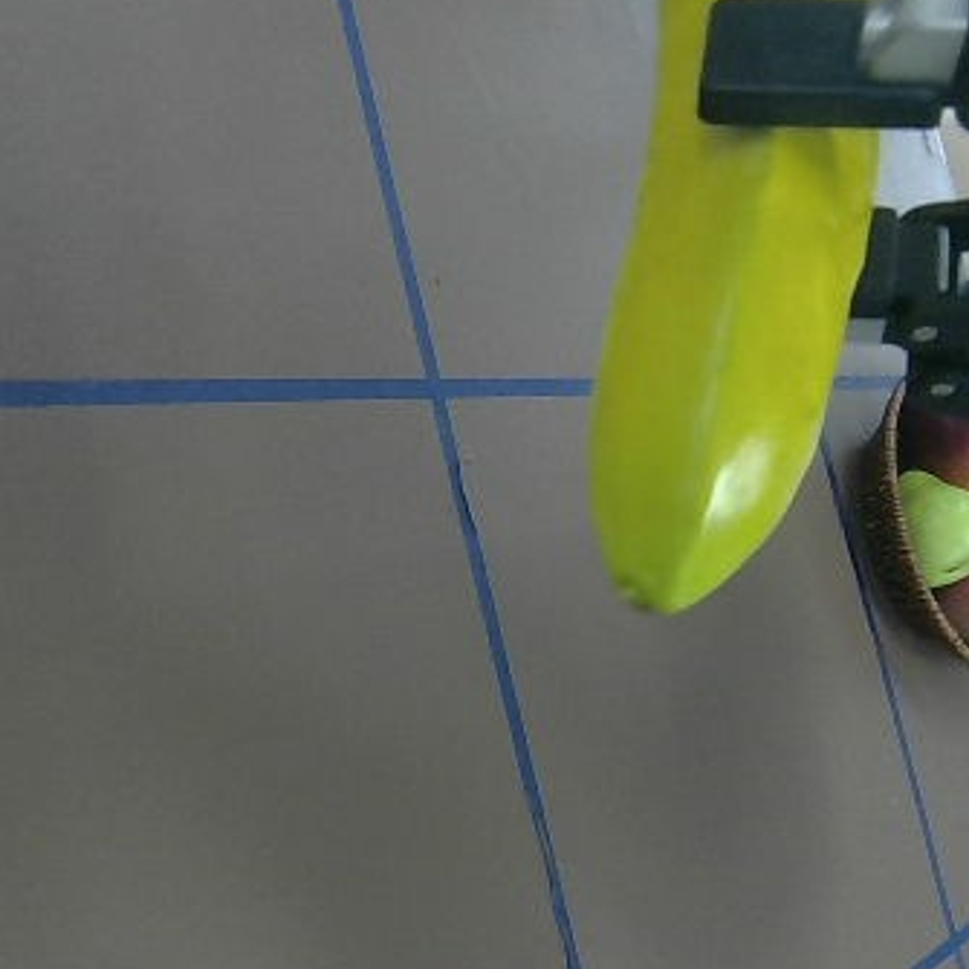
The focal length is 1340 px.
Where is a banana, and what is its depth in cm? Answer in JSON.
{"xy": [747, 253], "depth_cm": 25.7}
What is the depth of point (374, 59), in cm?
68.8
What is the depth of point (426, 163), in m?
0.70
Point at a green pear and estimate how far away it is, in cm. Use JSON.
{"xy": [953, 522], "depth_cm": 91.9}
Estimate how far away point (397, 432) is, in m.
0.64
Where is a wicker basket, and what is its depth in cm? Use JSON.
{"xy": [880, 507], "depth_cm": 94.5}
